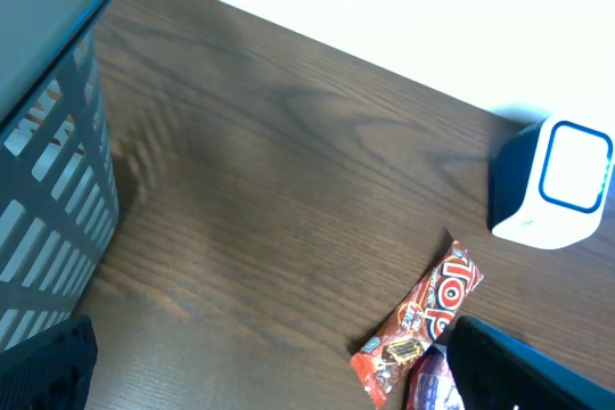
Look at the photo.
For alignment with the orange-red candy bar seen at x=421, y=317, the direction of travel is right.
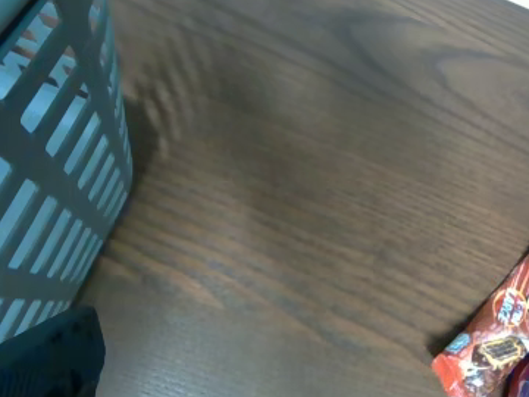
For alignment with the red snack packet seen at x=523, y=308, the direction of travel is right.
